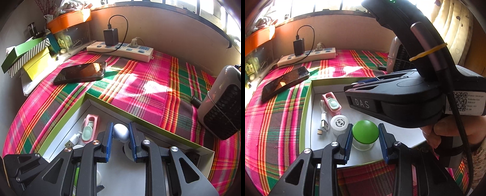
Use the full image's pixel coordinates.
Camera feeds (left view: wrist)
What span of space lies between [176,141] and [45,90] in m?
0.343

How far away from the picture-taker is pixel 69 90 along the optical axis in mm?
206

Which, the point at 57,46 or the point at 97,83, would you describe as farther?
the point at 57,46

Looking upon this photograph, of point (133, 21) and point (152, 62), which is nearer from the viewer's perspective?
point (152, 62)

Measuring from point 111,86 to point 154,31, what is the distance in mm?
314

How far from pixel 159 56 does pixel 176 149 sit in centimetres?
31.9

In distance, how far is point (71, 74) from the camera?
0.751 feet

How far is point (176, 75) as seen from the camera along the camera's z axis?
0.224 m

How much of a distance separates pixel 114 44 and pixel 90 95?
0.246 m

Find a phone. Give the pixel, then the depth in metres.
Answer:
(81, 72), 0.229 metres

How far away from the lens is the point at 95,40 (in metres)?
0.459

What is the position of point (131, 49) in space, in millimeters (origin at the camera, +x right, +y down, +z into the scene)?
(37, -164, 264)

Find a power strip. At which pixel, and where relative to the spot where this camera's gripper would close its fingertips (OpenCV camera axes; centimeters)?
(120,50), offset (0.2, -20.0, 14.1)

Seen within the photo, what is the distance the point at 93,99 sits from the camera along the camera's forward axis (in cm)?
15.1

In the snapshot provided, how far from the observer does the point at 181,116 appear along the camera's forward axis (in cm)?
14.9

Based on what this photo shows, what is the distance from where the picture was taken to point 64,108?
176 mm

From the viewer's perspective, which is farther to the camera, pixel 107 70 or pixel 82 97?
pixel 107 70

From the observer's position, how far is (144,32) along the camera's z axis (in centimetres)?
31.0

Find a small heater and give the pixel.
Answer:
(221, 102)

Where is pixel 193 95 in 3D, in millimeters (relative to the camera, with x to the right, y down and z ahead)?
(177, -13, 170)
